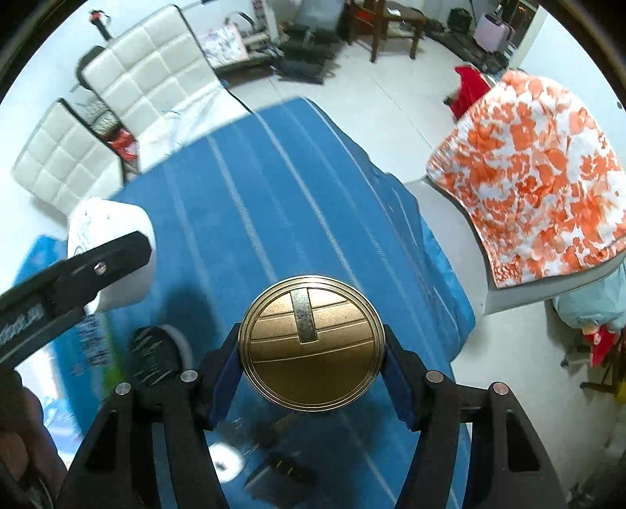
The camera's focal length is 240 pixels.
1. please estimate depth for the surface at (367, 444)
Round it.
Its depth is about 18 cm.
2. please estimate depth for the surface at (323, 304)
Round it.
Its depth is about 10 cm.
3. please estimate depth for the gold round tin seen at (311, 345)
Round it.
Its depth is about 10 cm.
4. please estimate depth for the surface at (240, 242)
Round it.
Its depth is about 23 cm.
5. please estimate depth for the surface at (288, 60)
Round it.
Its depth is about 104 cm.
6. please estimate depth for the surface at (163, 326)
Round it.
Its depth is about 22 cm.
